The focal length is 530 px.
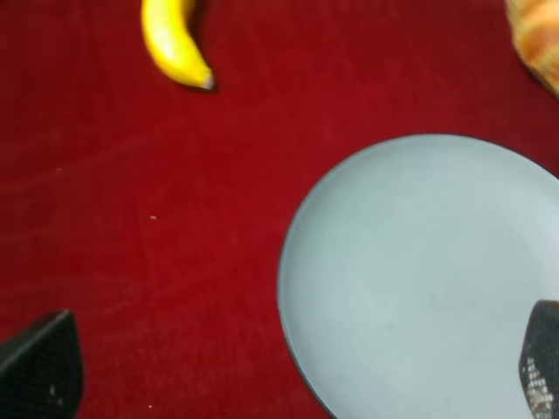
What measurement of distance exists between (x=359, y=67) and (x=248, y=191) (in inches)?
5.54

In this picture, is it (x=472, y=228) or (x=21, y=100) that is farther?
(x=21, y=100)

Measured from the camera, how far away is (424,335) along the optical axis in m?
0.34

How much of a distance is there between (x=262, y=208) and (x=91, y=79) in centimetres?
18.2

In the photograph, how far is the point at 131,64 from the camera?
0.44 meters

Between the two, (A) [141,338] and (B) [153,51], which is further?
(B) [153,51]

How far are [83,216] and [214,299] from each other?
0.12 meters

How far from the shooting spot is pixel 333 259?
1.184ft

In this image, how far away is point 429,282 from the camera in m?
0.36

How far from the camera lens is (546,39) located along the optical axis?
1.325ft

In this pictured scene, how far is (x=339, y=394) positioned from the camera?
1.063ft

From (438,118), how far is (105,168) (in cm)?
25.7

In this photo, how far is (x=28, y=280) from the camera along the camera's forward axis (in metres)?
0.37

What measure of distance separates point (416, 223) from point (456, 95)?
117mm

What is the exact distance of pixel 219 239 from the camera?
377 mm

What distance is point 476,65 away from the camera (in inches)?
16.93

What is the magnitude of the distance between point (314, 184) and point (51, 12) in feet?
0.92

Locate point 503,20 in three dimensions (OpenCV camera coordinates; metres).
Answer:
(0.187, -0.156, 0.447)

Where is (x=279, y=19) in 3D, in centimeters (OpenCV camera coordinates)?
(0.1, -16.0, 45.5)

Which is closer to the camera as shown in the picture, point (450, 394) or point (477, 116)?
point (450, 394)

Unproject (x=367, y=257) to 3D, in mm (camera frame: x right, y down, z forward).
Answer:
(61, 34, 364)
